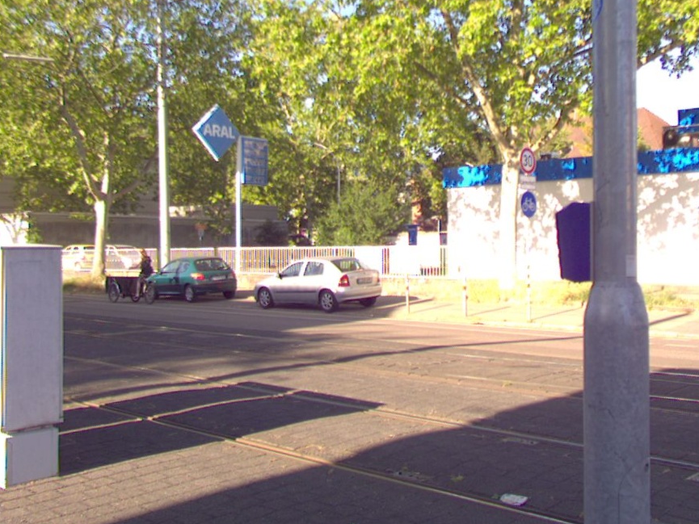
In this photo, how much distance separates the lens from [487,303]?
21102mm

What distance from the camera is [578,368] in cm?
911

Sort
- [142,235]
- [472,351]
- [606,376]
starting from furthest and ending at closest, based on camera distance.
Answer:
[142,235] > [472,351] > [606,376]

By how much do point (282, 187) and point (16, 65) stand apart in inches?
1300

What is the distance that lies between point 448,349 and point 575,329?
5986 millimetres

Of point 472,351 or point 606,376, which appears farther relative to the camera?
point 472,351

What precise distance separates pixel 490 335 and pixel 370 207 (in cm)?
2082

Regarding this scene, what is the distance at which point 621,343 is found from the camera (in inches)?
518

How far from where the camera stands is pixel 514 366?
951 cm

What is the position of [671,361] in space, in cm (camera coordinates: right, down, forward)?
(405, 122, 993)

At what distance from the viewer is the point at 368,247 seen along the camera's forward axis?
106 ft

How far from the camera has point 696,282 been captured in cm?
2251

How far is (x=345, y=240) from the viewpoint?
3330 cm

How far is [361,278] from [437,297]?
358 cm

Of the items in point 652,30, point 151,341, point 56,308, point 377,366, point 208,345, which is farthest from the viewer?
point 151,341

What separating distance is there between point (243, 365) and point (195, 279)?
16.5m

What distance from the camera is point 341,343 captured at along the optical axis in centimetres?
1223

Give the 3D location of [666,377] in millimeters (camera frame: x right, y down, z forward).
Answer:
(3402, 1208, 8483)

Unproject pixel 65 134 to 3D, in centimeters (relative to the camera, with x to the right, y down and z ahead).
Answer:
(-1212, -536, 3533)

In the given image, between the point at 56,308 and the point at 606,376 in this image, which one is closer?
the point at 56,308

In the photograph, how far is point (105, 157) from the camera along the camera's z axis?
37.0m

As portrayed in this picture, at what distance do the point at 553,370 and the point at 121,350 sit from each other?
6.10 meters

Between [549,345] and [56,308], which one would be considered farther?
[549,345]
